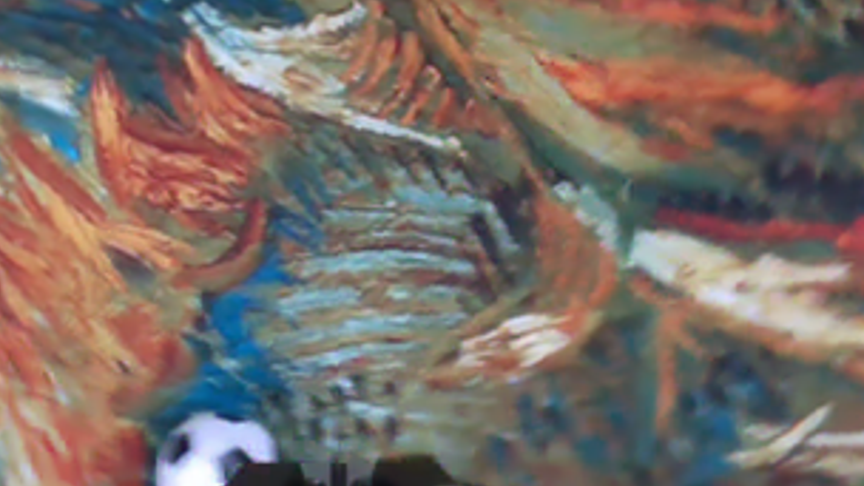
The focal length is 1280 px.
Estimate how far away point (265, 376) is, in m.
0.390
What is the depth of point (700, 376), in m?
0.381
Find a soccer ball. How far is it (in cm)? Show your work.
Location: (214, 444)
Endpoints: (154, 479), (257, 425)
Apparent size = √((257 - 154)² + (479 - 425)²) = 116 px
Real size ≈ 3.3 cm
Distance = focal length · real size / apparent size = 1280 · 3.3 / 116 = 36.4 cm
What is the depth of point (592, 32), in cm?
37.4
